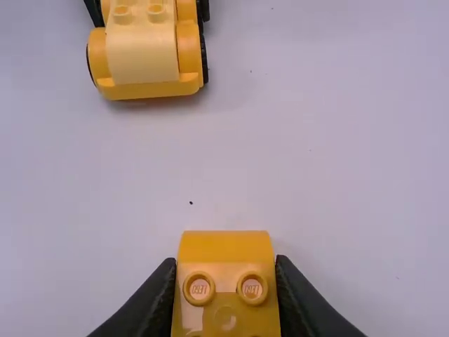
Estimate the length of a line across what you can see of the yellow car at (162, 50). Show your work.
Physical size ≈ 6.0 cm
Edges: (86, 50), (205, 50)
Apparent size = 205 - 86 = 119 px
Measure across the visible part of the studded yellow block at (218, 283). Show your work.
Physical size ≈ 3.0 cm
Edges: (177, 283), (275, 283)
Apparent size = 275 - 177 = 98 px
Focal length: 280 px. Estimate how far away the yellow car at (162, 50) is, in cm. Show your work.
Distance from the camera = focal length * physical size / apparent size = 280 * 6.0 / 119 = 14.1 cm
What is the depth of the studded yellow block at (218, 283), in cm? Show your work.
Distance from the camera = focal length * physical size / apparent size = 280 * 3.0 / 98 = 8.6 cm
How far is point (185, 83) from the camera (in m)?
0.146
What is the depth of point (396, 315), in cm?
10.3
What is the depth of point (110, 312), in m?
0.103
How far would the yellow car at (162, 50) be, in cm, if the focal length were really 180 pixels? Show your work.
Distance from the camera = focal length * physical size / apparent size = 180 * 6.0 / 119 = 9.1 cm
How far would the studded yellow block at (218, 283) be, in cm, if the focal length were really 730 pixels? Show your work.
Distance from the camera = focal length * physical size / apparent size = 730 * 3.0 / 98 = 22.3 cm
